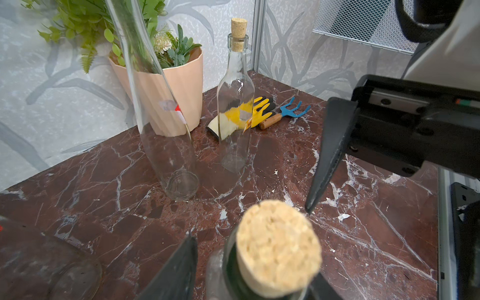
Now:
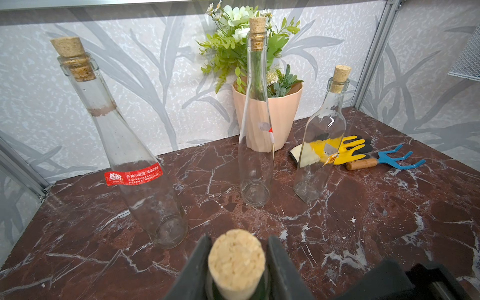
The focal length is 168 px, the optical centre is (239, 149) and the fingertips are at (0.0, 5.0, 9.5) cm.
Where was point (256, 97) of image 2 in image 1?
[146, 70]
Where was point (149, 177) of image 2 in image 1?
out of view
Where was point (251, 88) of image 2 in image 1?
[133, 56]
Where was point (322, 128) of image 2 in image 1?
[232, 95]
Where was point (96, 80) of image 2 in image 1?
out of view
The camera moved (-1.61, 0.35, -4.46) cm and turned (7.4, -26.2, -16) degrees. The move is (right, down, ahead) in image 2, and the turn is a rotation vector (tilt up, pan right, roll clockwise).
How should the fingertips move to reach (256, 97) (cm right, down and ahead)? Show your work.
In image 1: (146, 70)
Lens distortion: small
Corrected for the turn = (146, 70) rotated by (-7.4, 26.2, 16) degrees = (250, 92)
Parallax in x = 250 - 256 = -6 px, too small to triangulate
Depth ≈ 26.8 cm
Right of the camera ≈ 2.7 cm
Down from the camera ≈ -7.6 cm
From the fingertips = (right, down, depth) - fingertips = (2.7, -7.6, 26.8) - (0.0, 5.0, 9.5) = (2.7, -12.6, 17.3) cm
Between the fingers? no
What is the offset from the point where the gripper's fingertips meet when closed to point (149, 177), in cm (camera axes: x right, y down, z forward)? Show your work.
In image 1: out of view, so can't triangulate
Depth ≈ 24.2 cm
Right of the camera ≈ -12.9 cm
Down from the camera ≈ 3.8 cm
From the fingertips = (right, down, depth) - fingertips = (-12.9, 3.8, 24.2) - (0.0, 5.0, 9.5) = (-12.9, -1.2, 14.7) cm
Between the fingers? no
